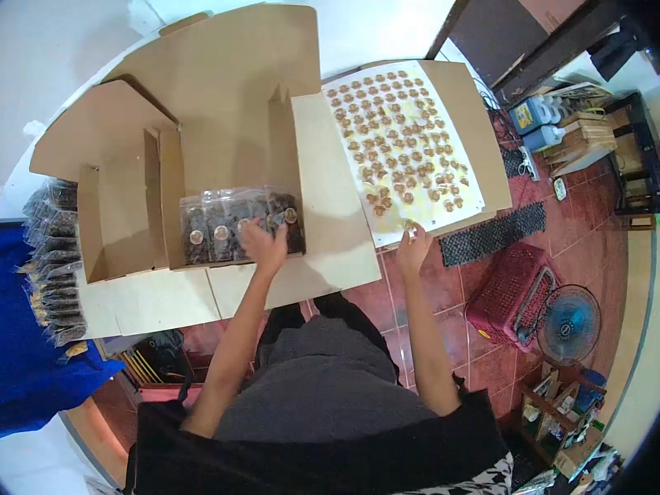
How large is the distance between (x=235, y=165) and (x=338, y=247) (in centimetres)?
33.5

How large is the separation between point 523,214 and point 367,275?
133.0 cm

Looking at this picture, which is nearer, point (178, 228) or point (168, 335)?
point (178, 228)

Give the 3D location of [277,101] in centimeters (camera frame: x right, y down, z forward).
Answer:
(-12.6, -36.5, 55.2)

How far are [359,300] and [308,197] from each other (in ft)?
2.595

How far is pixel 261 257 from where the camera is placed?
43.1cm

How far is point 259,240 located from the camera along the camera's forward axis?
17.15 inches

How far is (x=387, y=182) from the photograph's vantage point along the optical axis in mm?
613

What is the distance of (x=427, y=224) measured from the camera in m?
0.608

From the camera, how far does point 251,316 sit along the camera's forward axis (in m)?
0.368

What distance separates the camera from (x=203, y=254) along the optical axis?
558 mm

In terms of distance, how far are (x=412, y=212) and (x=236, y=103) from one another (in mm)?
533

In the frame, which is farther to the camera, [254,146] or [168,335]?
[168,335]

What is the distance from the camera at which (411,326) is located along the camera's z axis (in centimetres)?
42.1

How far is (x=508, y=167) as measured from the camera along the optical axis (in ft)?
4.127

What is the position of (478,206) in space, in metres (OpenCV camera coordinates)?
(0.412, -0.110, 0.613)

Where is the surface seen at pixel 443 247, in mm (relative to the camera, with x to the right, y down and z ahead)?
(590, 5, 1232)

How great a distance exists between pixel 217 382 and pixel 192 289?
0.384 metres

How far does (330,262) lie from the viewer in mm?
606

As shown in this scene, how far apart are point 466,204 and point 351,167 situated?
1.062 ft
